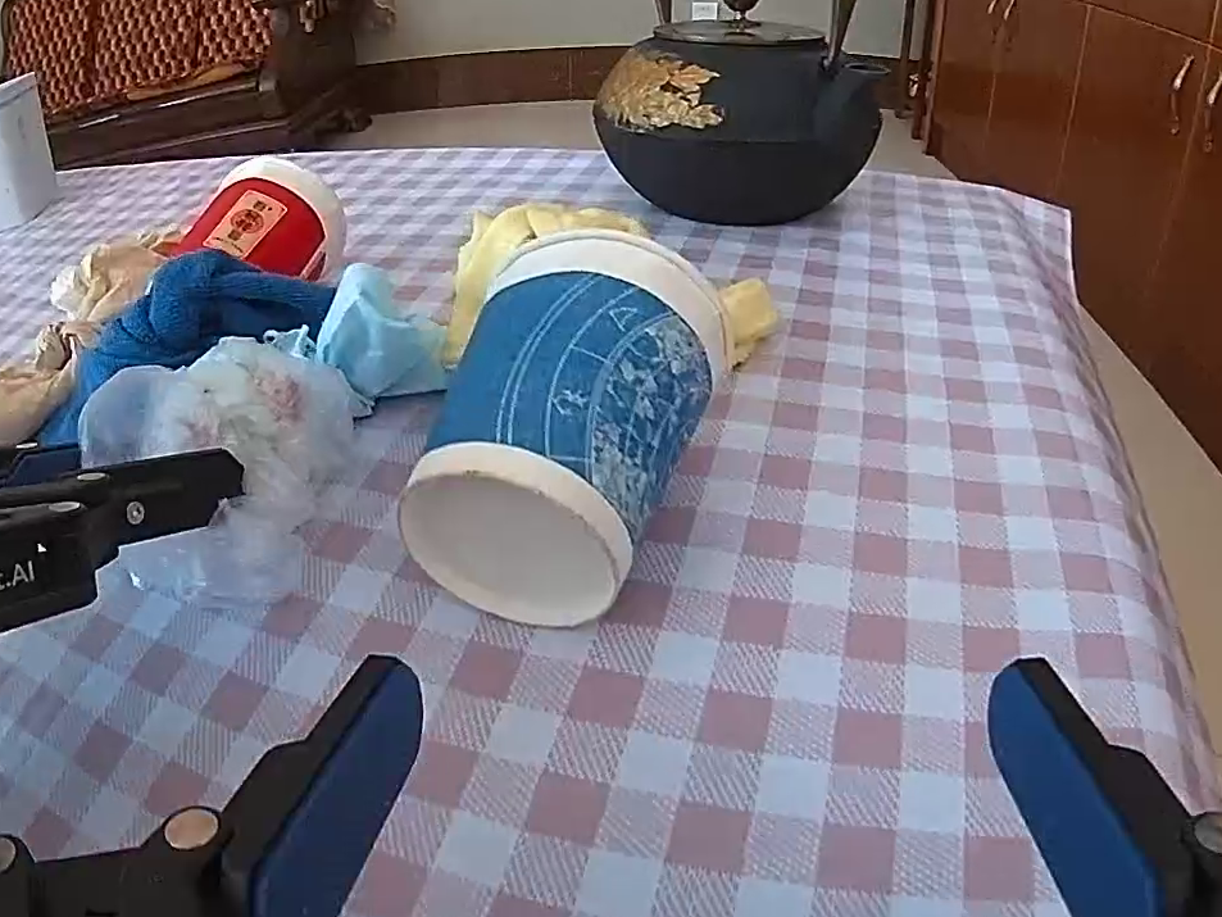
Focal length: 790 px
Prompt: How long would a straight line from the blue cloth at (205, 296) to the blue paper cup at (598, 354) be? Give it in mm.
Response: ~160 millimeters.

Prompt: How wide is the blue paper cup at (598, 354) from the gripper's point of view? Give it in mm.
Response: ~55 millimeters.

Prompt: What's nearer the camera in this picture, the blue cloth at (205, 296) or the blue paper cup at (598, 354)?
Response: The blue paper cup.

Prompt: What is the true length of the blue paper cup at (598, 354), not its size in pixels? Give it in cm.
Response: ~10.1 centimeters.

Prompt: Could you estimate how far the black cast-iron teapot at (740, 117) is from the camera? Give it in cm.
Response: ~32.6 centimeters.

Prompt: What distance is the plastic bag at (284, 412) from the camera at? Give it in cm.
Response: ~19.8 centimeters.

